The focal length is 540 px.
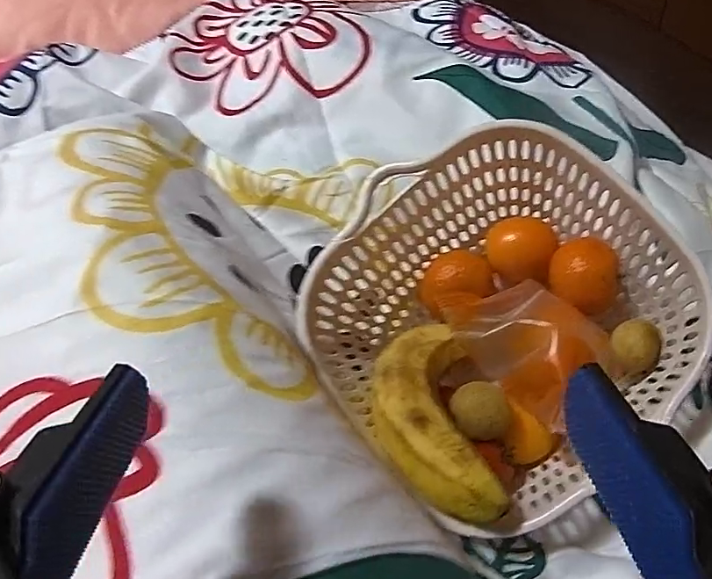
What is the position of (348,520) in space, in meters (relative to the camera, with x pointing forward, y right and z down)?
(0.147, -0.002, 0.067)

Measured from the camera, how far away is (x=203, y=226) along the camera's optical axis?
257 millimetres

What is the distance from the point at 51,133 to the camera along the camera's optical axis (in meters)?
0.271

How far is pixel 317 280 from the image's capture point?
26.1 cm

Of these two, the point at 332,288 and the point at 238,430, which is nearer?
the point at 238,430

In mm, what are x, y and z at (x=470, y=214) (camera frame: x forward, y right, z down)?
(287, 62, -40)

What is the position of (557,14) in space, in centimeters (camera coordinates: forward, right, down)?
(189.4, 84.1, -110.4)

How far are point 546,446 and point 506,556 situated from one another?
0.196 ft

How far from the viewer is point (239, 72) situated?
40.5 cm

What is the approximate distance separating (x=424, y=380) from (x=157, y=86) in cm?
30.5

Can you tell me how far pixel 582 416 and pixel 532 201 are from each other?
197 mm

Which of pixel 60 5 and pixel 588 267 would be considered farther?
pixel 60 5

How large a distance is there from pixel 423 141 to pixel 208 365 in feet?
0.777

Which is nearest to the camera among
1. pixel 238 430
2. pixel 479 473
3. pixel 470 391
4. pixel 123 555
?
pixel 123 555

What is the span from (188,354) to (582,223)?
20.4 centimetres

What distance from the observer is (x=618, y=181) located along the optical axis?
0.745ft

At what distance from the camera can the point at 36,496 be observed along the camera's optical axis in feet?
0.230

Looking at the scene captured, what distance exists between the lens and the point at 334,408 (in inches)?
8.06

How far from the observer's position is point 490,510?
19.1 cm

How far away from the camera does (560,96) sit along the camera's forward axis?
414mm

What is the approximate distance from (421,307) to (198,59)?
293mm

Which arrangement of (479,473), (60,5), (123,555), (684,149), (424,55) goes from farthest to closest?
(60,5), (684,149), (424,55), (479,473), (123,555)
